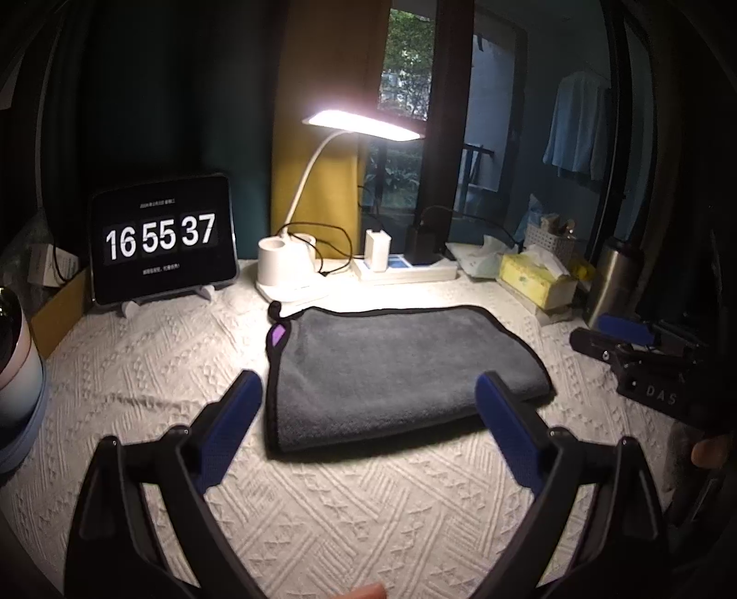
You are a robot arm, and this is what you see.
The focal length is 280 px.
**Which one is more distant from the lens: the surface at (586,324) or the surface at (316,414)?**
surface at (586,324)

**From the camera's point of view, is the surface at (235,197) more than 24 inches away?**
No

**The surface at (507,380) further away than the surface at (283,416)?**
Yes

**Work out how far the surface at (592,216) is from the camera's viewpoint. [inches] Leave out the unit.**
53.7

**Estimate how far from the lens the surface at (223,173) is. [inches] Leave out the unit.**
15.1

